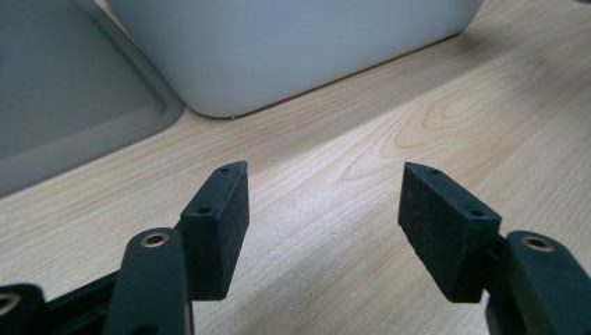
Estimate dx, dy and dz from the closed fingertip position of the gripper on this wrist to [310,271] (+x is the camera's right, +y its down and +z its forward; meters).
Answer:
(-0.004, 0.037, 0.013)

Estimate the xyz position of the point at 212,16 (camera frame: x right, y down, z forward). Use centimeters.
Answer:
(-3.6, -6.7, 13.3)

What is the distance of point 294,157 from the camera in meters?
0.168

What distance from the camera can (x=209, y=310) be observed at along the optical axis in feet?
0.367

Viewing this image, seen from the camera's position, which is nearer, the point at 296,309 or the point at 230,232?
the point at 230,232

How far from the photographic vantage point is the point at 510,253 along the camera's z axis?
0.062 meters

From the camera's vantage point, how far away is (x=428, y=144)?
18.4 centimetres

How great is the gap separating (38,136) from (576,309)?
8.59 inches

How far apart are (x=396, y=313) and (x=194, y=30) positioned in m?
0.149

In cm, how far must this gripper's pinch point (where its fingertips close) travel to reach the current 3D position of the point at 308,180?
4.5

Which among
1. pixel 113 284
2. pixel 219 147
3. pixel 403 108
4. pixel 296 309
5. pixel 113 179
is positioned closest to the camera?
pixel 113 284

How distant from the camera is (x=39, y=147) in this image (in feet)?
0.512

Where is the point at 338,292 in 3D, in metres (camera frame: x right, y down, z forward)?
(0.018, 0.050, 0.120)

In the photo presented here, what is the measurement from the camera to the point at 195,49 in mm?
146

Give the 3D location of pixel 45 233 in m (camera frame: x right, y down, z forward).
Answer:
(-0.106, 0.028, 0.127)

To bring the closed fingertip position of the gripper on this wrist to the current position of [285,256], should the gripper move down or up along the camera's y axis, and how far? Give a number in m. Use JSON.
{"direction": "down", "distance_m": 0.031}

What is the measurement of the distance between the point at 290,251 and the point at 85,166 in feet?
0.370

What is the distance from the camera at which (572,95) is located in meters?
0.234

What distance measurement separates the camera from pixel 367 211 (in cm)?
14.8

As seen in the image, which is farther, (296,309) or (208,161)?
(208,161)

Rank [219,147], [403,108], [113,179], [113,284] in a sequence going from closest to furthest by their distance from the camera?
1. [113,284]
2. [113,179]
3. [219,147]
4. [403,108]

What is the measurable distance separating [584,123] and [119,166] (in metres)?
0.301

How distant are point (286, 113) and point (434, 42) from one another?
179mm

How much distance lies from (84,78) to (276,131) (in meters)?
0.133

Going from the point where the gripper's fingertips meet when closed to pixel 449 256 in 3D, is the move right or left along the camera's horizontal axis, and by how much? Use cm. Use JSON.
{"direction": "right", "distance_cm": 2.7}

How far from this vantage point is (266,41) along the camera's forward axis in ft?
0.515

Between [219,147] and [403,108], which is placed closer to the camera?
[219,147]
